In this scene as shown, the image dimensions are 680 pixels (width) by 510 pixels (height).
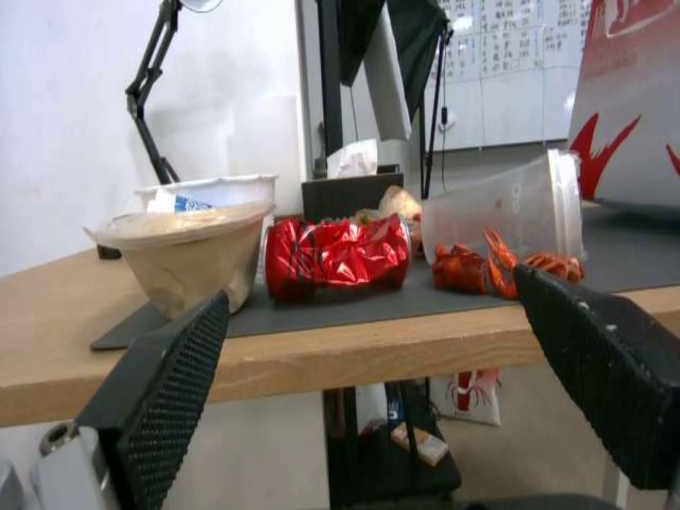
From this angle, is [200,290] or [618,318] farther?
[200,290]

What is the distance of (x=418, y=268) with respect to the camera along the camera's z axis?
0.386m

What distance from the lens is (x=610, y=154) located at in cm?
50.2

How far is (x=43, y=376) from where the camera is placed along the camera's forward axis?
0.237 m

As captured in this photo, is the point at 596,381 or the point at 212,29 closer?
the point at 596,381

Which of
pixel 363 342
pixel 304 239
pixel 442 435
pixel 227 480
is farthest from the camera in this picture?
pixel 442 435

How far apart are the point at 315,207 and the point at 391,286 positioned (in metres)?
0.480

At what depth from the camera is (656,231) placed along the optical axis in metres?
0.444

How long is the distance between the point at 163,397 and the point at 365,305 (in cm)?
22.9

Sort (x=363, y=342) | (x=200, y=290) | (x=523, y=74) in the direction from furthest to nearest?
(x=523, y=74)
(x=200, y=290)
(x=363, y=342)

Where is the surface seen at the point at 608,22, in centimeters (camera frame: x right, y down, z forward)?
(40.1, -27.1, 51.4)

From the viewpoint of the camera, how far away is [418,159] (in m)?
2.861

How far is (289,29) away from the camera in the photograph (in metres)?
0.826

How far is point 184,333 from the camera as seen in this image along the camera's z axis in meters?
0.092

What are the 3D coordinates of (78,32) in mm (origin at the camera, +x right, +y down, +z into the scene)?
(-617, -405, 801)

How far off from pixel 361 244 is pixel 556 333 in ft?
0.742

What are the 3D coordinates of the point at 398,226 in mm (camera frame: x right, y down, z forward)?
(53, -25, 320)

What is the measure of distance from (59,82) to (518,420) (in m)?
1.771

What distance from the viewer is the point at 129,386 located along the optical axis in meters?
0.077

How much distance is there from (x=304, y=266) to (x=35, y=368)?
206 millimetres

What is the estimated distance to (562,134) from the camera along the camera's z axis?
8.794 ft

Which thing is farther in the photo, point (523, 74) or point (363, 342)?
point (523, 74)

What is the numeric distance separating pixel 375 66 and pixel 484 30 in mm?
1551
